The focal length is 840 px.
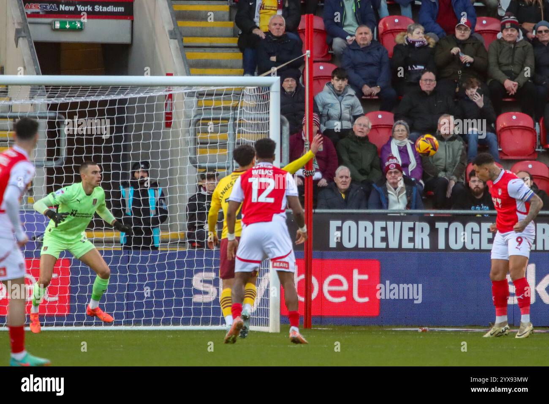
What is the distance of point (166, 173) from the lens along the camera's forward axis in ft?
41.6

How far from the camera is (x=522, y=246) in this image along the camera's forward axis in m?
9.41

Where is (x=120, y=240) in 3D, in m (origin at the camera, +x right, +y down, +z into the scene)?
(-2.15, 0.53, 11.73)

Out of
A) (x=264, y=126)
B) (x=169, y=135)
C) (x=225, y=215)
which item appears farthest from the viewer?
(x=169, y=135)

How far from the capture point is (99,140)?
15.3 metres

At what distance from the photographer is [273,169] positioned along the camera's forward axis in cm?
807

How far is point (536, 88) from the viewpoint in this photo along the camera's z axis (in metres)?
13.8

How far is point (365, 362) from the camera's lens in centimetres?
650

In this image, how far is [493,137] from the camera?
42.7 ft

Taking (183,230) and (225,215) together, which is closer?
(225,215)

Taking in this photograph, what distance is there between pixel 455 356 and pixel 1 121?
8.56 meters

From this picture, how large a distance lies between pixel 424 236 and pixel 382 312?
3.83 feet

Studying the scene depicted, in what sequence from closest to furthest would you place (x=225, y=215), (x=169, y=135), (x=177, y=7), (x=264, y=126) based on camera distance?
1. (x=225, y=215)
2. (x=264, y=126)
3. (x=169, y=135)
4. (x=177, y=7)

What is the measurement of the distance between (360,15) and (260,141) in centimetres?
712

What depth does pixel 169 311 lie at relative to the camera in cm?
1125

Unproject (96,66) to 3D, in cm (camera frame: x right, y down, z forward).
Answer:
(-370, -282, 1747)

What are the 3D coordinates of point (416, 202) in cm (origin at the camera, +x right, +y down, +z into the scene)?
(199, 0, 1180)

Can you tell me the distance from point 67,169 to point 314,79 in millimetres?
4265

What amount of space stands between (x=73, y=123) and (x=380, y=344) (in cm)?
660

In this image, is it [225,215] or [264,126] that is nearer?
[225,215]

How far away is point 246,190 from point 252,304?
1523 millimetres

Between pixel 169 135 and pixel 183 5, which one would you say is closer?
pixel 169 135

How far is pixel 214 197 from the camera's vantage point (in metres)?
9.20
